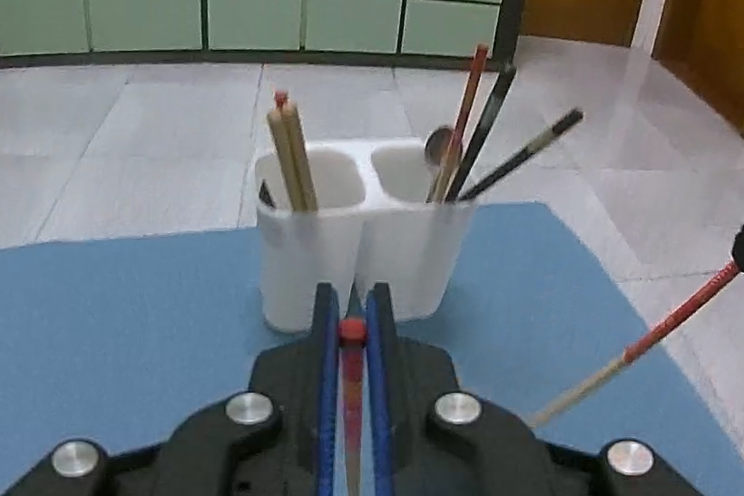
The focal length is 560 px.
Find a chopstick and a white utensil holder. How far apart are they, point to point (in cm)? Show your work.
Chopstick: at (461, 172), depth ~ 33.3 cm
White utensil holder: at (375, 229), depth ~ 35.3 cm
Gap across the image ~ 6.3 cm
Depth gap = 35.3 - 33.3 = 2.0 cm
Straight-line distance = sqrt(gap across the image**2 + depth gap**2) = sqrt(6.3**2 + 2.0**2) = 6.6 cm
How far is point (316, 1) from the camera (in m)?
1.954
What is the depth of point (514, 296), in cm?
44.8
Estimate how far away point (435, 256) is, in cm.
38.1
